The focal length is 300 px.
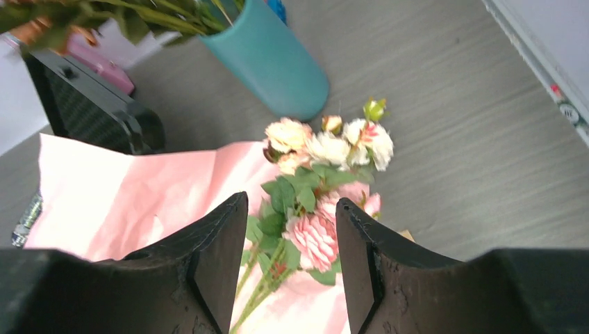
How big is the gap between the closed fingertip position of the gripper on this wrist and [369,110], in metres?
0.27

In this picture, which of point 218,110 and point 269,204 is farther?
point 218,110

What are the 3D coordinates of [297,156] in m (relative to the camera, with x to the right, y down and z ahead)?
(0.002, -0.016, 0.407)

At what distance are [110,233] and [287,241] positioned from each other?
0.781ft

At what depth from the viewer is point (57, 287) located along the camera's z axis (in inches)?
1.40

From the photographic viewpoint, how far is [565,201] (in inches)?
13.14

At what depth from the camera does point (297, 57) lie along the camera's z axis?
362mm

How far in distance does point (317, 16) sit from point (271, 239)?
1.223ft

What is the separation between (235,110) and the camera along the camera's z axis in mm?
528

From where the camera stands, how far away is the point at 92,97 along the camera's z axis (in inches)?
14.92

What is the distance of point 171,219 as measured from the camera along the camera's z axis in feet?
1.49

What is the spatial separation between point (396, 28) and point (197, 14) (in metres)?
0.31

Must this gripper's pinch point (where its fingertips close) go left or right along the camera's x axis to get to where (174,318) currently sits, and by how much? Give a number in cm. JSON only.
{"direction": "left", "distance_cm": 2.3}

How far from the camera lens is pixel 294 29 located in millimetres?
520

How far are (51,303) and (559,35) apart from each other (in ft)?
1.68

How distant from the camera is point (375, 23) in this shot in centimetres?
46.5

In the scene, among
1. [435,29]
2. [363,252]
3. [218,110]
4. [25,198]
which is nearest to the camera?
[363,252]

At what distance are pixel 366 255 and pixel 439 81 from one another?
0.40 metres

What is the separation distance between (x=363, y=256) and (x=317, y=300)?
14.03 inches

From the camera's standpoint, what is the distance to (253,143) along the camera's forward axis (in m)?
0.49

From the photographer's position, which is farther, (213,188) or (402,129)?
(213,188)

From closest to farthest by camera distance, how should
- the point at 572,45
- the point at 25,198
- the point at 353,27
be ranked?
the point at 572,45, the point at 353,27, the point at 25,198

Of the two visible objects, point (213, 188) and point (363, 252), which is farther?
point (213, 188)

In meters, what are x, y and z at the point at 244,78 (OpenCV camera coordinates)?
(-0.061, -0.104, 0.349)

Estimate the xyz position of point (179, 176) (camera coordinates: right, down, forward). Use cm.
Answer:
(-16.5, 1.2, 42.4)

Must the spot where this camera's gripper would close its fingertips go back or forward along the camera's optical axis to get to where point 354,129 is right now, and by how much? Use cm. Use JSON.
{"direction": "forward", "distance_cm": 24.0}

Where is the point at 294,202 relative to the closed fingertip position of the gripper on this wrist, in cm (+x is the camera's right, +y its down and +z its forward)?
(0.0, 2.9, 25.9)
